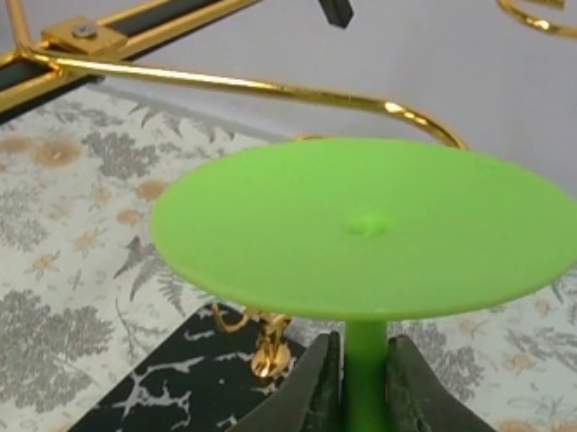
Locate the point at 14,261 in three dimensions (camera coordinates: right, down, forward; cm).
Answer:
(-20.7, 3.6, 54.0)

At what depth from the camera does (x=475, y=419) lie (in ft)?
0.301

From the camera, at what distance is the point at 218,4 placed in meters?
0.249

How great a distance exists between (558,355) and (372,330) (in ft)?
1.329

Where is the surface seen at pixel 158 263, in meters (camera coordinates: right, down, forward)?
(-0.100, 0.038, 0.543)

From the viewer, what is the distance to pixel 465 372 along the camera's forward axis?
46.5 centimetres

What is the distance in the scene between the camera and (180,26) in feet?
0.775

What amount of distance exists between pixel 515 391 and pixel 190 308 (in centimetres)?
24.2

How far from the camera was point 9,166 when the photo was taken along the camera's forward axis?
63.3 cm

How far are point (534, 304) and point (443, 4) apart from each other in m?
0.257

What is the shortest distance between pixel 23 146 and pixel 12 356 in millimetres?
251

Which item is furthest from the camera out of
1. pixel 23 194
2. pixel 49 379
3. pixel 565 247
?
pixel 23 194

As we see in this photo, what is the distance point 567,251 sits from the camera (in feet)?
0.338

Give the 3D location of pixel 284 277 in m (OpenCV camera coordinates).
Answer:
(0.000, 0.009, 0.102)

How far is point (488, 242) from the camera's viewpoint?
0.356ft

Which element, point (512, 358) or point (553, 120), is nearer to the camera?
point (512, 358)

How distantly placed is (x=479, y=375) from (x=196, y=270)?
403 mm

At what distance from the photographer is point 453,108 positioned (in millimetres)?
609

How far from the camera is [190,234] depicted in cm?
11.2

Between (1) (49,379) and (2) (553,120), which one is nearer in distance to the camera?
(1) (49,379)

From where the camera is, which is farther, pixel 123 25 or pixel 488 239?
pixel 123 25

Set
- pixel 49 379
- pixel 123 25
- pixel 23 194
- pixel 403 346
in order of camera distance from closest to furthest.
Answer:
pixel 403 346, pixel 123 25, pixel 49 379, pixel 23 194

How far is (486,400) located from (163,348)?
8.72 inches
